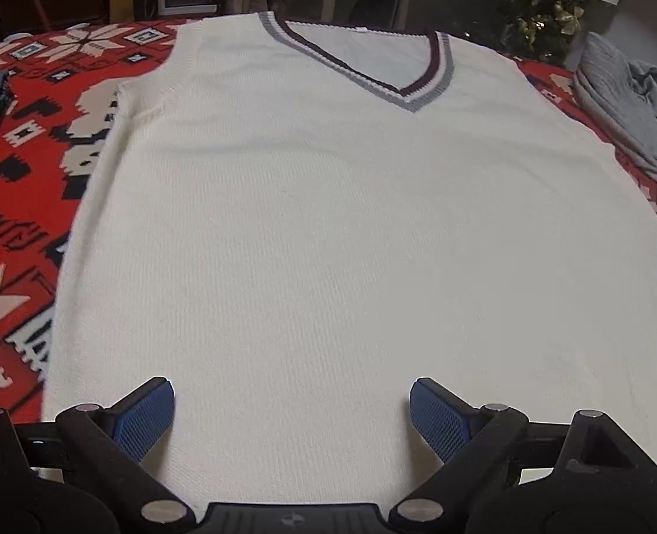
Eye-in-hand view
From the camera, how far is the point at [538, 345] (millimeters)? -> 194 mm
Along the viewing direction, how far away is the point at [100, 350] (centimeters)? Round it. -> 16 cm
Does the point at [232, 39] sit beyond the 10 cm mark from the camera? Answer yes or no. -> yes
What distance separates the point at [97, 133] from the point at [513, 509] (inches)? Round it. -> 12 in
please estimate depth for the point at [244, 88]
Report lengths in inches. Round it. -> 11 in
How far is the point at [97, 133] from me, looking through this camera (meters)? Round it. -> 0.25 m
